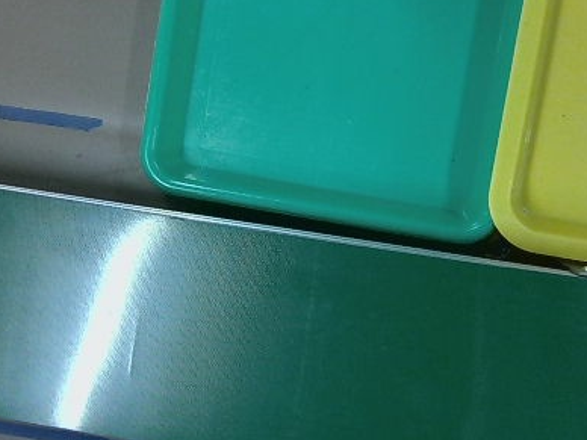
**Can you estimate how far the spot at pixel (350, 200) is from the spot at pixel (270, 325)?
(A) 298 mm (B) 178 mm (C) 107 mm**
(C) 107 mm

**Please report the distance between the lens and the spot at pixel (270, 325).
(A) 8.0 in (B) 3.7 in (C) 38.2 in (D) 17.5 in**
(D) 17.5 in

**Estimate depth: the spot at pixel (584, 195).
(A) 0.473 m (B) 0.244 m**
(A) 0.473 m

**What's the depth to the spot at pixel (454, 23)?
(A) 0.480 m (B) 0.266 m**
(A) 0.480 m

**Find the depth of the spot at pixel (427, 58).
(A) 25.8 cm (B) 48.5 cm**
(B) 48.5 cm

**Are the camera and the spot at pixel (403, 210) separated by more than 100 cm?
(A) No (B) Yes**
(A) No

